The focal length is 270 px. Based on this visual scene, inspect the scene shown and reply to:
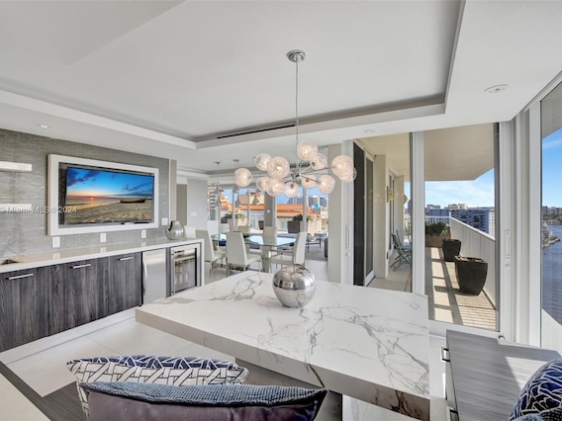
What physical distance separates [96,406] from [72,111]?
9.16 feet

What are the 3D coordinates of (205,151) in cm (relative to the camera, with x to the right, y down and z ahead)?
(-118, -91, 417)

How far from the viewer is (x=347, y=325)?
1402 millimetres

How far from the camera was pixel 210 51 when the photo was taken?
1745mm

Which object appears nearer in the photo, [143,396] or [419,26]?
[143,396]

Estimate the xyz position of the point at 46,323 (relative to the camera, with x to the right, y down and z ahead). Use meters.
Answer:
(-2.23, 1.08, 2.49)

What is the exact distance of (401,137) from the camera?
11.4 ft

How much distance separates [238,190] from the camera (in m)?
7.68

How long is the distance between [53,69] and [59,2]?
2.98 feet

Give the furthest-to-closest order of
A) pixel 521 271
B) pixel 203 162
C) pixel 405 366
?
pixel 203 162 → pixel 521 271 → pixel 405 366

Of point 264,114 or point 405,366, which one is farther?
point 264,114

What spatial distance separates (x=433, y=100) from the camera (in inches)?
102

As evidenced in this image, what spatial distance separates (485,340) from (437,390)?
0.66 metres

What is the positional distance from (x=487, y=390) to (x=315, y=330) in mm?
865

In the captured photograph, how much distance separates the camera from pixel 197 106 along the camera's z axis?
2.72 metres

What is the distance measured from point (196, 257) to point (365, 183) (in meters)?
2.79

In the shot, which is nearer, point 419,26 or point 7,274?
point 419,26

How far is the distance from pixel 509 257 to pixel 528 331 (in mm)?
693

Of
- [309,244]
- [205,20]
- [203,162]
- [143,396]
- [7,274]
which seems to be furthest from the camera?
[309,244]

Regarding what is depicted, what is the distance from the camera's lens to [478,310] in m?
3.15

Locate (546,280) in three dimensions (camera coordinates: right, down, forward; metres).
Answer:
(2.28, 0.60, 2.49)

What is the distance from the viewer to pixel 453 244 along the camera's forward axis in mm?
3253

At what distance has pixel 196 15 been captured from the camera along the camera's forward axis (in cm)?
140
